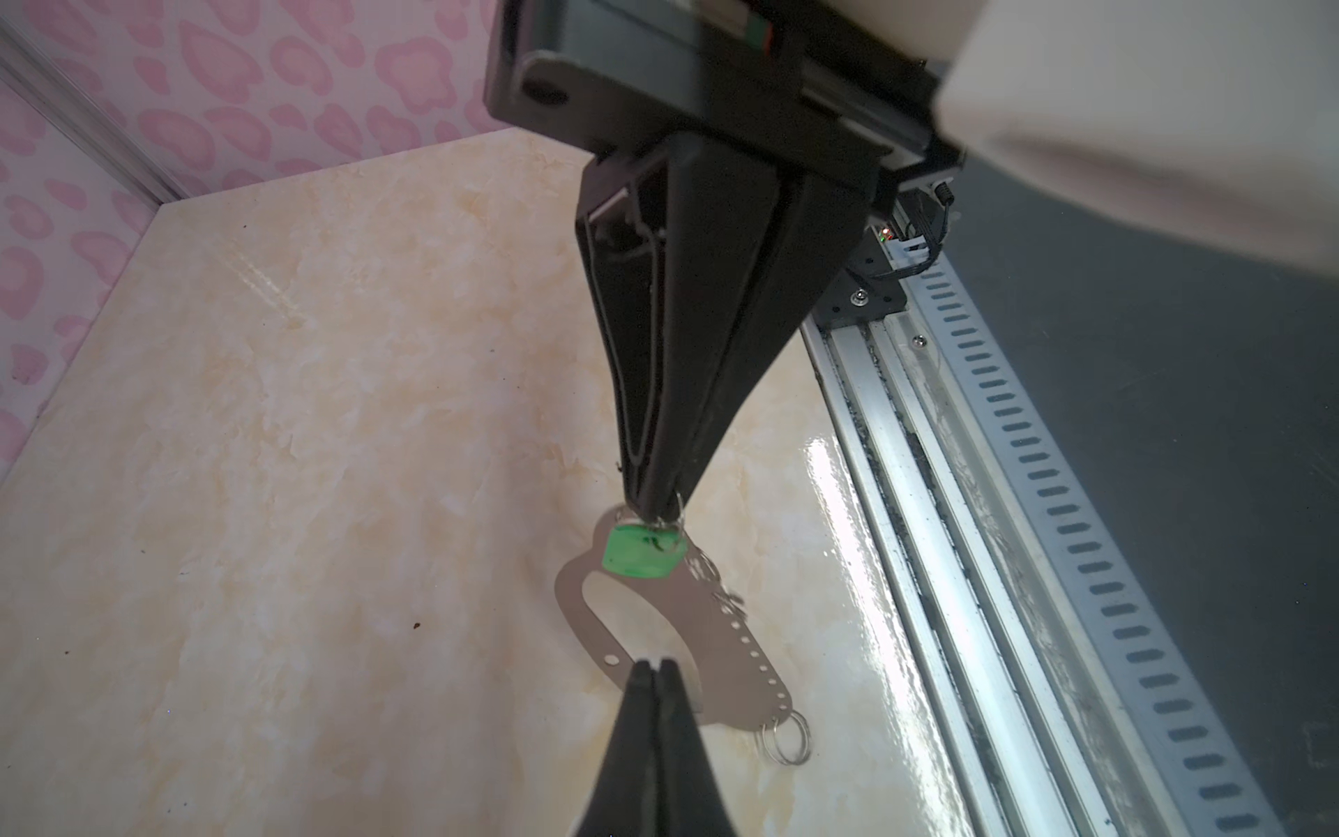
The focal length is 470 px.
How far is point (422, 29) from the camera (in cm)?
53.2
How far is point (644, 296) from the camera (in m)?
0.132
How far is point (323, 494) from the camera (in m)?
0.363
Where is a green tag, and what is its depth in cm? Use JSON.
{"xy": [644, 550], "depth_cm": 12.3}
